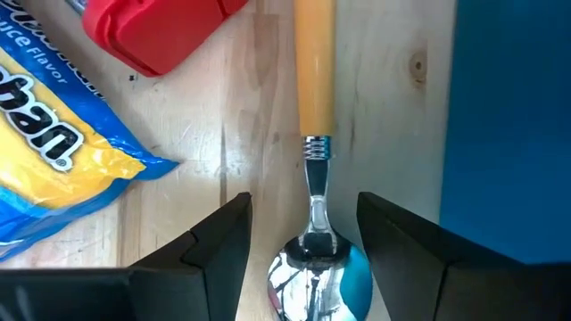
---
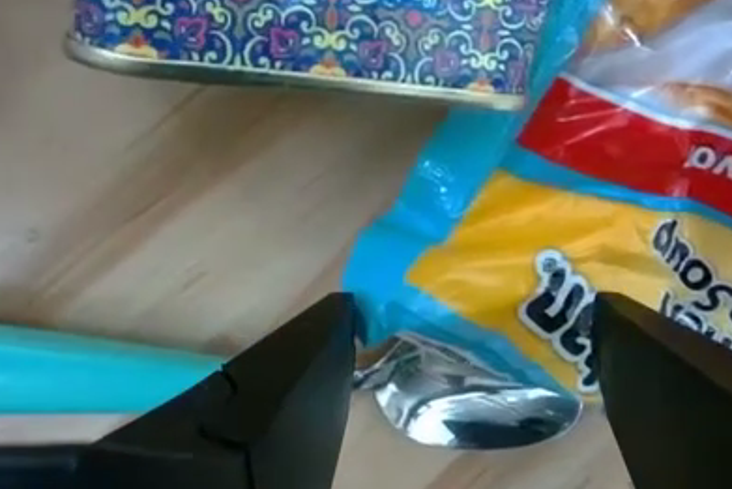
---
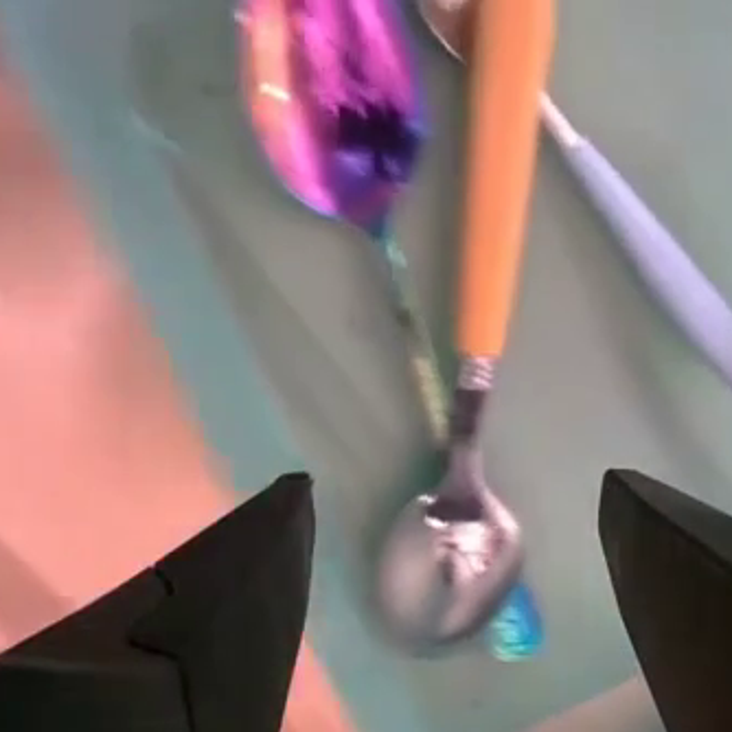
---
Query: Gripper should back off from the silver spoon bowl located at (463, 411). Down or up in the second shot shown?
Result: Up.
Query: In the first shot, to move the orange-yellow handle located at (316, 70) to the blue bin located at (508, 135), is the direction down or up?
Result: Down.
